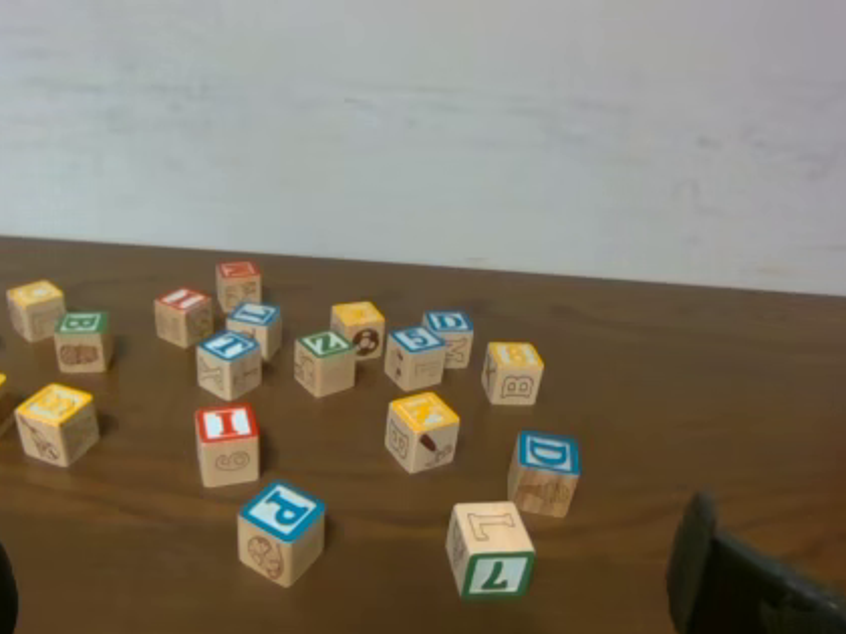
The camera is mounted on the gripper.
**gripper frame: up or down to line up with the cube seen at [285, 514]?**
Down.

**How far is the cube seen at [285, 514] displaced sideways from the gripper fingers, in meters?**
Left: 0.025 meters.

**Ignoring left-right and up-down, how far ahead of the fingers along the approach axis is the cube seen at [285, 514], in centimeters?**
About 16.6 centimeters.

